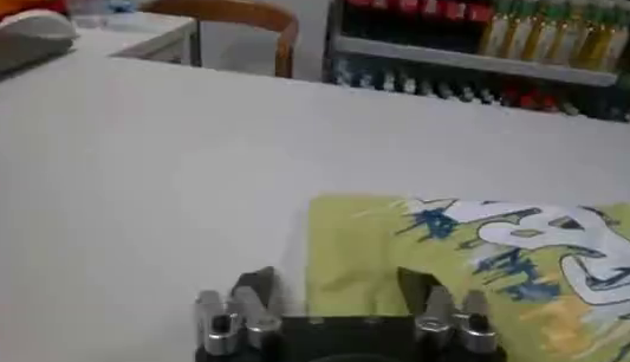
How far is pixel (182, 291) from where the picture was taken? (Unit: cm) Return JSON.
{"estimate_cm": 22}

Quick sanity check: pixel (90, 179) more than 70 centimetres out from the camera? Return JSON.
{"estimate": false}

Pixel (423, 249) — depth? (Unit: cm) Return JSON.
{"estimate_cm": 26}

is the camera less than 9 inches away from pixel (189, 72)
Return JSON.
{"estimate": false}

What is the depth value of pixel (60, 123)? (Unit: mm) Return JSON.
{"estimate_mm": 377}

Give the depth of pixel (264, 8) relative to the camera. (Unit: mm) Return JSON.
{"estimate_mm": 1461}

